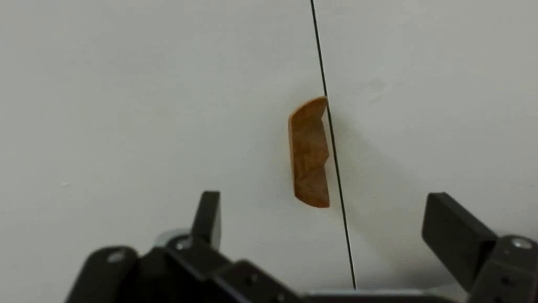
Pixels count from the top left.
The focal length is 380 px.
gripper aperture needed for the notched brown block? I need it in m. 0.024 metres
Longest visible extent of the notched brown block? I need it in m. It measures roughly 0.066 metres.
